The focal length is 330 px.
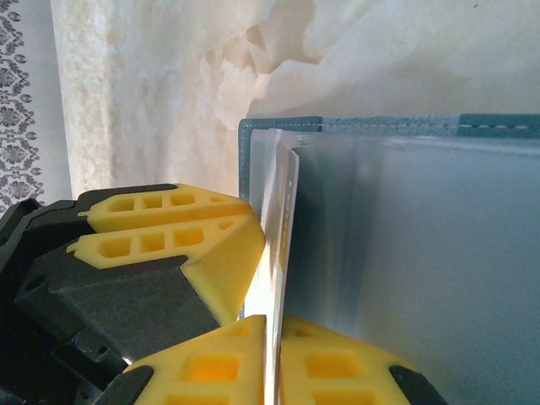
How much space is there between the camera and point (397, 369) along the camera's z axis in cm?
6.2

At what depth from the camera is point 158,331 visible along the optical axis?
0.105m

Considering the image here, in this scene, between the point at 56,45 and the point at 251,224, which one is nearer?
the point at 251,224

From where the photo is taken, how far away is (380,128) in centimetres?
9.8

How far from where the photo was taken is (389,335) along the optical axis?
100mm

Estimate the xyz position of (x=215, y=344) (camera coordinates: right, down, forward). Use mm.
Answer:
(-12, 30, 72)

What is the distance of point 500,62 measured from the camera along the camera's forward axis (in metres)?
0.074

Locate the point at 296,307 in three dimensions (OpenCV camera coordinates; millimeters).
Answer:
(10, 40, 132)

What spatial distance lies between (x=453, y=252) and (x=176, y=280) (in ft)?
0.249

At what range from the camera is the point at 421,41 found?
8.7 centimetres

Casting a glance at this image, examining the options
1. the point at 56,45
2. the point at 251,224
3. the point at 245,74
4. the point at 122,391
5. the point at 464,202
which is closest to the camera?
the point at 122,391

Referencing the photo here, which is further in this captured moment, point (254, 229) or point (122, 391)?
point (254, 229)

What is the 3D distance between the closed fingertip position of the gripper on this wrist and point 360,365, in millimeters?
32

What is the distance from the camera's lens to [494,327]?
0.251 feet

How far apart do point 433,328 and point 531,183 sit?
0.044 meters

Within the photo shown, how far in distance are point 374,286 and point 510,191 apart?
4.6 centimetres

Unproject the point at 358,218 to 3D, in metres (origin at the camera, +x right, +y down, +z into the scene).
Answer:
(0.028, 0.004, 0.104)

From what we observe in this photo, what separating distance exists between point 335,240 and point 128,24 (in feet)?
0.785

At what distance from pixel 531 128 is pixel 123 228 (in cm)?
12.6

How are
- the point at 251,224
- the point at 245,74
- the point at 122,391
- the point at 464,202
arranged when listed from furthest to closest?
the point at 245,74 → the point at 251,224 → the point at 464,202 → the point at 122,391

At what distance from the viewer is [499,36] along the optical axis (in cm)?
7.3

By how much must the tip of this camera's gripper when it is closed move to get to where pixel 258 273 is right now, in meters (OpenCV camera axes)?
(-0.006, -0.006, 0.053)

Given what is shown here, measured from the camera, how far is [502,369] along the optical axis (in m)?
0.077

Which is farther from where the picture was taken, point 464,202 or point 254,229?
point 254,229

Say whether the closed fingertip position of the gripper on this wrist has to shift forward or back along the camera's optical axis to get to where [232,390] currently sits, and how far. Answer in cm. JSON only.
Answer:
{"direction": "back", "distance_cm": 3.6}

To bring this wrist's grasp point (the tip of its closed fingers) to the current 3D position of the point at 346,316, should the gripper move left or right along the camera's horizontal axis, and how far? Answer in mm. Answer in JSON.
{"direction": "right", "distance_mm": 25}

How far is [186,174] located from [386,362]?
0.546 ft
